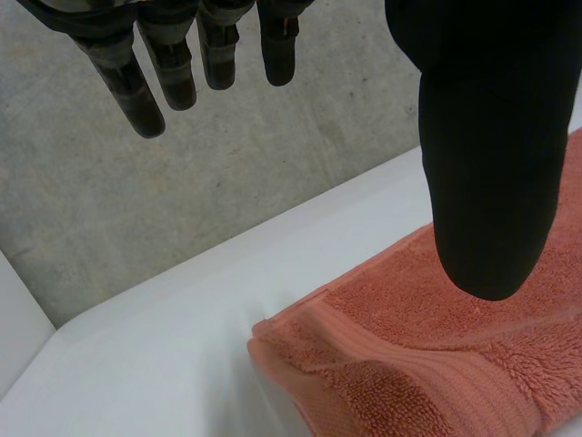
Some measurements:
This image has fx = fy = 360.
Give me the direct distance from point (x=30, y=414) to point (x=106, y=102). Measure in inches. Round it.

18 inches.

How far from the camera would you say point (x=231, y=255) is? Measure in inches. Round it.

23 inches.

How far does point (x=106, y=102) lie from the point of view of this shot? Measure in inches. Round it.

23 inches.

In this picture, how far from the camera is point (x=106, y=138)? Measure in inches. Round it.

23 inches.

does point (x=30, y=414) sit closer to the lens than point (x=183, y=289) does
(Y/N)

Y.

